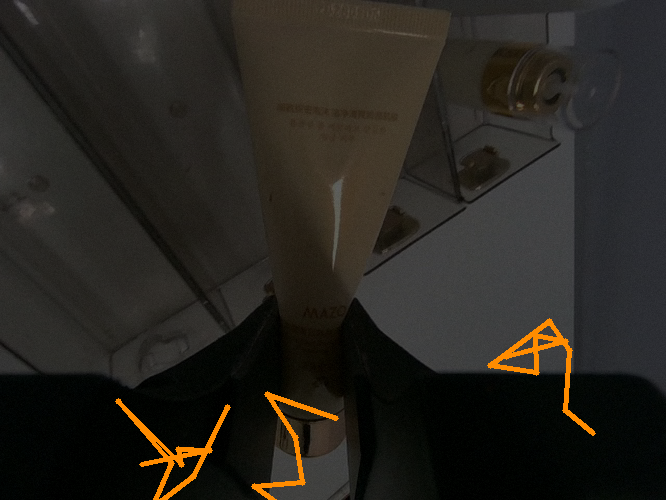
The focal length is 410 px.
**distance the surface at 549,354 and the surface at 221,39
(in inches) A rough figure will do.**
Approximately 21 in.

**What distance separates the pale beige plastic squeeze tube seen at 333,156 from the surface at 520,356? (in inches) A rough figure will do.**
Approximately 20 in.

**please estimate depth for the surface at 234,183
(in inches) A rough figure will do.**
Approximately 10 in.

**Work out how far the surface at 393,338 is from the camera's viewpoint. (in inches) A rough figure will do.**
Approximately 15 in.

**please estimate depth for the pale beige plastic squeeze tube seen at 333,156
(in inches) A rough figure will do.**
Approximately 4 in.

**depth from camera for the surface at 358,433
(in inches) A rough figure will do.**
Approximately 3 in.

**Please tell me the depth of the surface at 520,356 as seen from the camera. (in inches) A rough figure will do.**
Approximately 20 in.

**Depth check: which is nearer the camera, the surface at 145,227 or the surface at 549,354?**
The surface at 145,227.

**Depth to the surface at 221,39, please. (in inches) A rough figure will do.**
Approximately 8 in.

